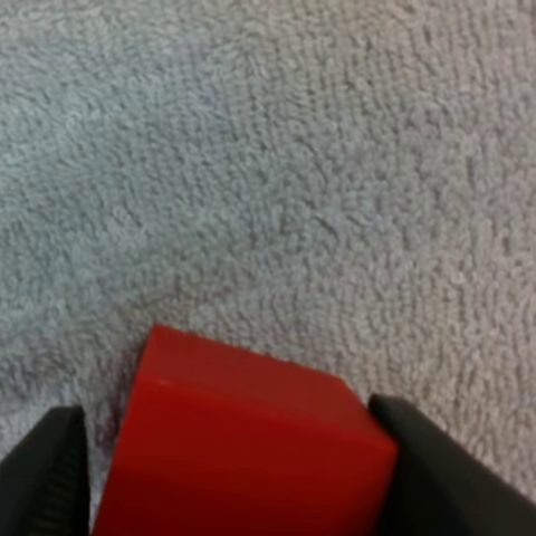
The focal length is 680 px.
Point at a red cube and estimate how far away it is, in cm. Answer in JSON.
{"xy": [241, 441], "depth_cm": 9.9}
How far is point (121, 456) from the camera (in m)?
0.098
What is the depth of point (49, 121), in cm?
12.5
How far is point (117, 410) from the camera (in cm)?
13.5
